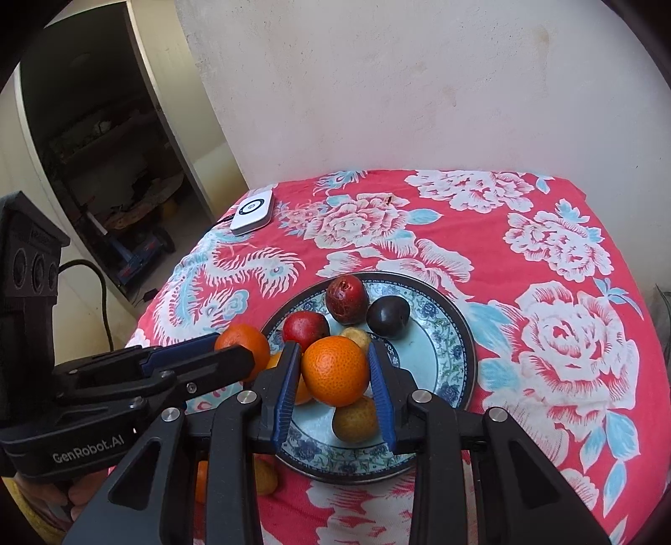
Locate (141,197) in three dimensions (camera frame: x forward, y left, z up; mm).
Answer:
(2268, 2286, 995)

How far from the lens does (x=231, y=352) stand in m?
0.12

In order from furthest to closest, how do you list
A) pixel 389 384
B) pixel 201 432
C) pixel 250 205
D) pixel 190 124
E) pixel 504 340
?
pixel 190 124
pixel 250 205
pixel 504 340
pixel 389 384
pixel 201 432

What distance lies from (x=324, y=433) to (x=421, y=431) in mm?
85

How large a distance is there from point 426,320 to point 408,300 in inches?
0.81

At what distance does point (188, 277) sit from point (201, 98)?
4.707 feet

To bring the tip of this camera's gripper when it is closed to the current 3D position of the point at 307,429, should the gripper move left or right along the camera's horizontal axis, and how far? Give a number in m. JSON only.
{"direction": "left", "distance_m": 0.018}

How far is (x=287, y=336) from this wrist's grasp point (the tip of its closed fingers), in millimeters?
44

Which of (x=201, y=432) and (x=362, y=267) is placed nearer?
(x=201, y=432)

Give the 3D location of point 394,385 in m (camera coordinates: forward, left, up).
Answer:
(0.085, -0.021, -0.036)

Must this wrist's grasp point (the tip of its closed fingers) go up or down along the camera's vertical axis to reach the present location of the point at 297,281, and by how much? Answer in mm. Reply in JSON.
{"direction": "up", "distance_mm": 37}

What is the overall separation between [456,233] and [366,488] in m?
0.22

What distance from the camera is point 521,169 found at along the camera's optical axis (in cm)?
27.3

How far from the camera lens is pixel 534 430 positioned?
9.5cm

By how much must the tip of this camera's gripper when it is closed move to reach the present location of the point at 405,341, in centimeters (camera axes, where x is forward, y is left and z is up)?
(3.1, -4.4, -0.2)

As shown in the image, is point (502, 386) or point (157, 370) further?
point (502, 386)

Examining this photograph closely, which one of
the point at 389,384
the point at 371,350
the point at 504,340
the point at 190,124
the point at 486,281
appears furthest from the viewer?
the point at 190,124

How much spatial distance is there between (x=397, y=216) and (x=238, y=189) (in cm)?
149.2

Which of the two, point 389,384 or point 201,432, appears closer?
point 201,432

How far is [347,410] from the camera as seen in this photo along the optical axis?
0.388 ft

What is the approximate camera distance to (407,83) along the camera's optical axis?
0.25 metres

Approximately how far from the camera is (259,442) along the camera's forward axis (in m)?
0.06

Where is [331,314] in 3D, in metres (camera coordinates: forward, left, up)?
(0.176, 0.003, -0.022)

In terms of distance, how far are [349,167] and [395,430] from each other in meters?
0.37

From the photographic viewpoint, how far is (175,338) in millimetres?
226

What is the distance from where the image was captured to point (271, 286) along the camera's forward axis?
241 millimetres

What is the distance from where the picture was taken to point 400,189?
30.8 cm
